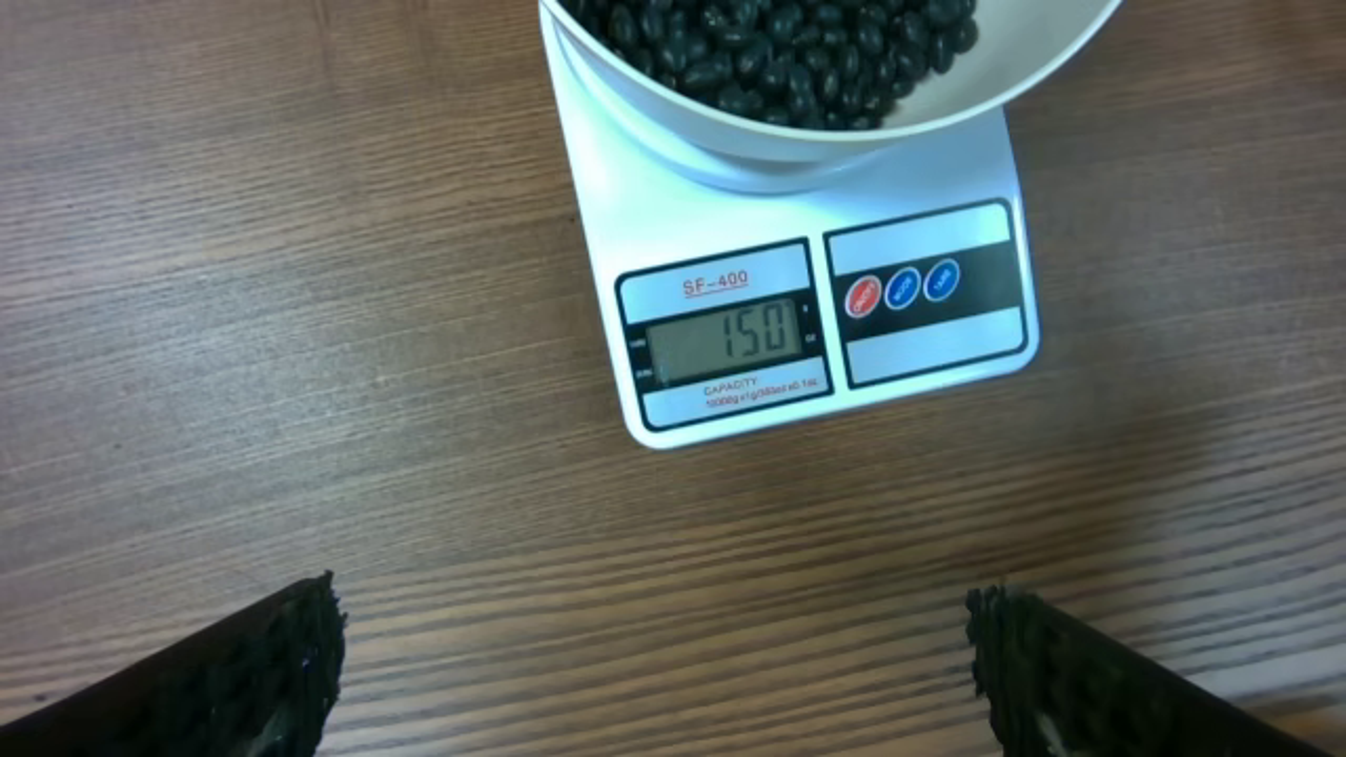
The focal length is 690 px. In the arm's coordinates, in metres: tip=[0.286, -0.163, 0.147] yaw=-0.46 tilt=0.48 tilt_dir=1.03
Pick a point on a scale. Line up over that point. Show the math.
Scale: at (726, 400)
Going straight down, the gripper lands at: (654, 483)
Gap right in the picture ≈ 0.024 m
Gap up in the picture ≈ 0.031 m
Picture right, in the arm's axes = (cos(yaw), sin(yaw)) = (cos(-0.46), sin(-0.46)) = (0.896, -0.444)
Picture up, in the arm's axes = (-sin(yaw), cos(yaw)) = (0.444, 0.896)
Move = gap right × picture right + gap up × picture up = 0.024 × (0.896, -0.444) + 0.031 × (0.444, 0.896) = (0.035, 0.017) m
New position = tip + move = (0.286, -0.163) + (0.035, 0.017) = (0.321, -0.146) m
Length of the move = √(0.035² + 0.017²) = 0.039 m
Lined up before moving (within 0.02 m)? 0.039 ≥ 0.02, so no
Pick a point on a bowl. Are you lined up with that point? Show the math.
Bowl: at (842, 144)
Going straight down, the gripper lands at: (654, 483)
Gap right in the picture ≈ 0.040 m
Gap up in the picture ≈ 0.089 m
Picture right, in the arm's axes = (cos(yaw), sin(yaw)) = (cos(-0.46), sin(-0.46)) = (0.896, -0.444)
Picture up, in the arm's axes = (-sin(yaw), cos(yaw)) = (0.444, 0.896)
Move = gap right × picture right + gap up × picture up = 0.040 × (0.896, -0.444) + 0.089 × (0.444, 0.896) = (0.075, 0.062) m
New position = tip + move = (0.286, -0.163) + (0.075, 0.062) = (0.361, -0.101) m
Length of the move = √(0.075² + 0.062²) = 0.097 m
Lined up (within 0.02 m)? 0.097 ≥ 0.02, so no
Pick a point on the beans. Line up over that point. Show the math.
Beans: at (779, 41)
Going straight down, the gripper lands at: (654, 483)
Gap right in the picture ≈ 0.034 m
Gap up in the picture ≈ 0.136 m
Picture right, in the arm's axes = (cos(yaw), sin(yaw)) = (cos(-0.46), sin(-0.46)) = (0.896, -0.444)
Picture up, in the arm's axes = (-sin(yaw), cos(yaw)) = (0.444, 0.896)
Move = gap right × picture right + gap up × picture up = 0.034 × (0.896, -0.444) + 0.136 × (0.444, 0.896) = (0.091, 0.107) m
New position = tip + move = (0.286, -0.163) + (0.091, 0.107) = (0.377, -0.056) m
Length of the move = √(0.091² + 0.107²) = 0.140 m
Lined up before moving (within 0.02 m)? 0.140 ≥ 0.02, so no
